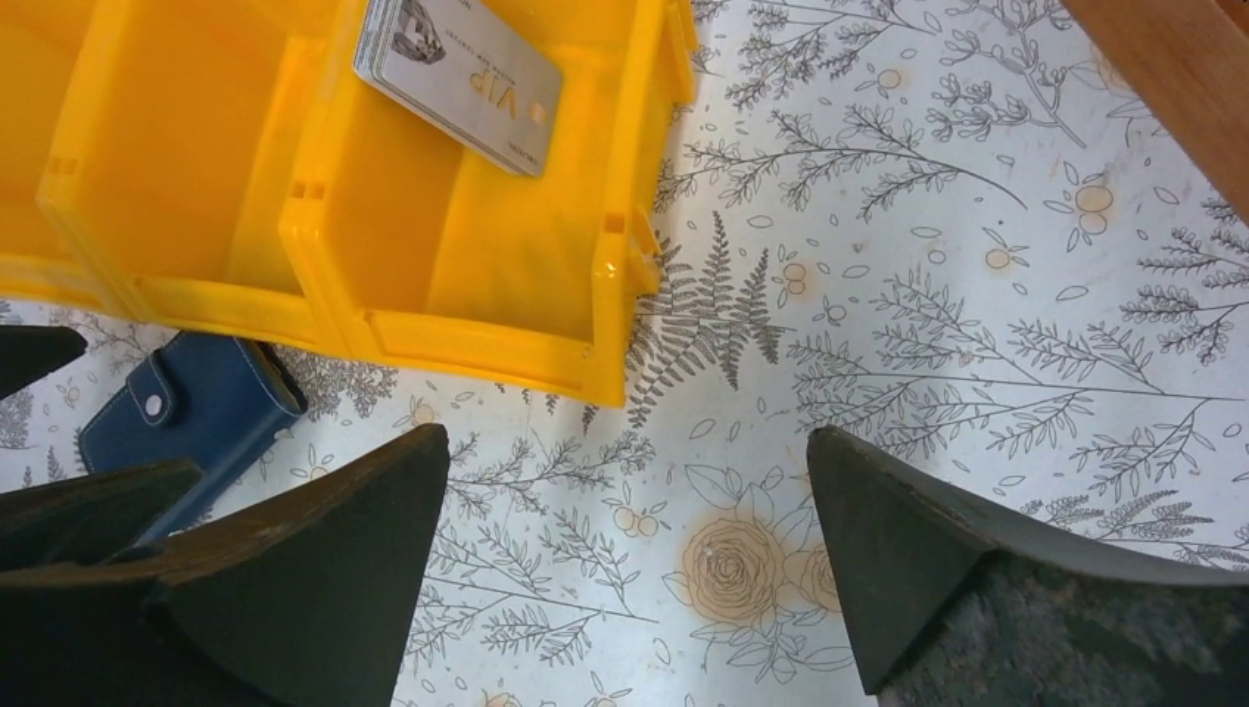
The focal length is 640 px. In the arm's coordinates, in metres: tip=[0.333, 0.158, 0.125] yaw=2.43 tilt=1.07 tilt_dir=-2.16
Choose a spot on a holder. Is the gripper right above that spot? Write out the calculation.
Holder: at (192, 405)
Going straight down, the gripper lands at: (697, 454)
Gap right in the image ≈ -0.237 m
Gap up in the image ≈ 0.025 m
Image right, in the arm's axes = (cos(yaw), sin(yaw)) = (cos(2.43), sin(2.43)) = (-0.757, 0.653)
Image up, in the arm's axes = (-sin(yaw), cos(yaw)) = (-0.653, -0.757)
Move = gap right × image right + gap up × image up = -0.237 × (-0.757, 0.653) + 0.025 × (-0.653, -0.757) = (0.163, -0.174) m
New position = tip + move = (0.333, 0.158) + (0.163, -0.174) = (0.496, -0.016) m
Distance to move = √(0.163² + (-0.174)²) = 0.238 m
Lined up (within 0.02 m)? 0.238 ≥ 0.02, so no
